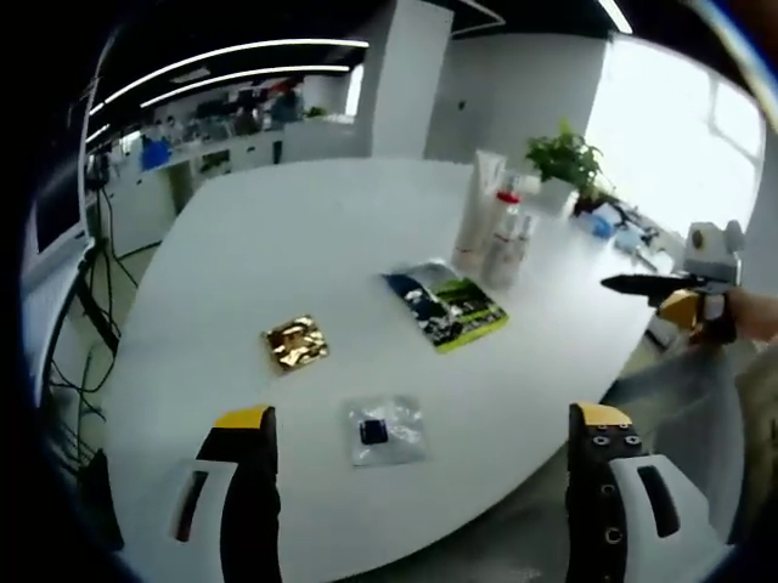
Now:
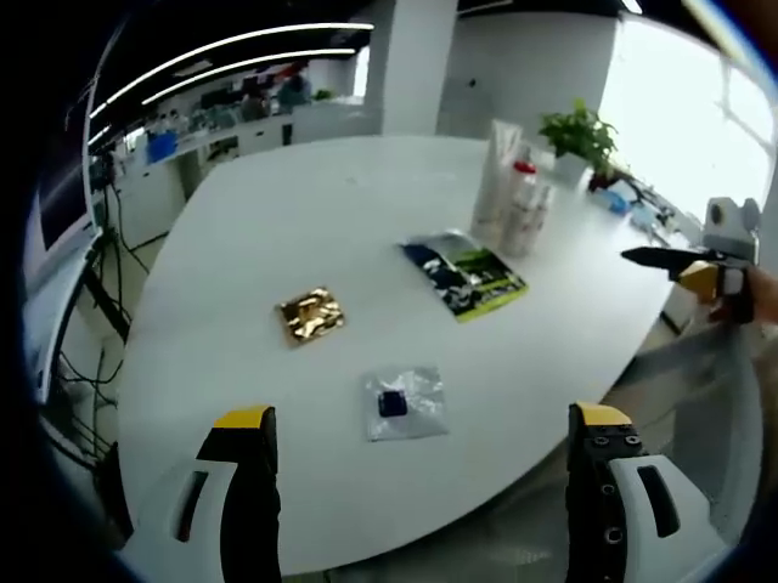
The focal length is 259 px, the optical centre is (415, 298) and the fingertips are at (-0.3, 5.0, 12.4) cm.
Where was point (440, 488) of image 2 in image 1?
[422, 511]
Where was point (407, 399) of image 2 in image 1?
[388, 427]
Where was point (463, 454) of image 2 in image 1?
[444, 479]
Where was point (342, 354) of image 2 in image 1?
[326, 382]
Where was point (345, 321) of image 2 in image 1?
[329, 350]
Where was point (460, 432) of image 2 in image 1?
[441, 458]
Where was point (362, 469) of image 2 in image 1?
[347, 493]
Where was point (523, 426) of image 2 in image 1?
[503, 452]
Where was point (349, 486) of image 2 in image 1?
[335, 509]
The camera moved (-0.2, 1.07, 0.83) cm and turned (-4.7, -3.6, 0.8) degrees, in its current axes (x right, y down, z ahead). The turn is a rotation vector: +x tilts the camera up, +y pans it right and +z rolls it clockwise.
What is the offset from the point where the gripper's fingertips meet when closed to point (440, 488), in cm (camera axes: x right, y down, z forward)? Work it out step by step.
Same point in image 1: (422, 511)
Lens distortion: too large to triangulate
Depth ≈ 15.1 cm
Right of the camera ≈ 1.9 cm
Down from the camera ≈ 14.0 cm
From the fingertips = (right, down, depth) − fingertips = (1.9, 14.0, 15.1) − (-0.3, 5.0, 12.4) = (2.2, 9.0, 2.7) cm
Between the fingers? no
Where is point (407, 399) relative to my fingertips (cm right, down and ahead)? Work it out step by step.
Same point in image 1: (388, 427)
Lens distortion: small
Corrected for the turn = (388, 427) rotated by (4.7, 3.6, -0.8) degrees = (407, 401)
Disparity in y = 401 − 399 = 2 px, too small to triangulate
Depth ≈ 20.3 cm
Right of the camera ≈ -0.7 cm
Down from the camera ≈ 8.4 cm
From the fingertips = (right, down, depth) − fingertips = (-0.7, 8.4, 20.3) − (-0.3, 5.0, 12.4) = (-0.4, 3.4, 7.9) cm
Between the fingers? no
